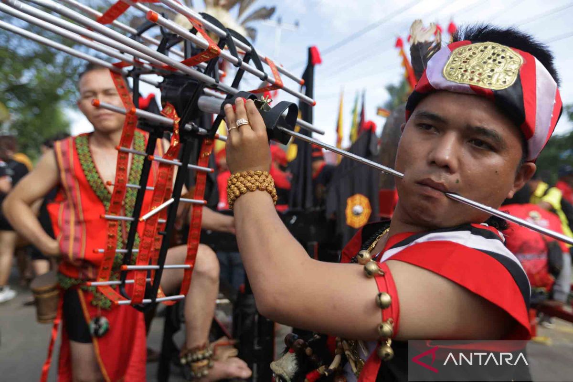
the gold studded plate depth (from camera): 76.3 centimetres
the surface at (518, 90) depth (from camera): 74.4 centimetres
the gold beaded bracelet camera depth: 75.5 centimetres
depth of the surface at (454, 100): 77.4 centimetres
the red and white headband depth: 74.1 centimetres
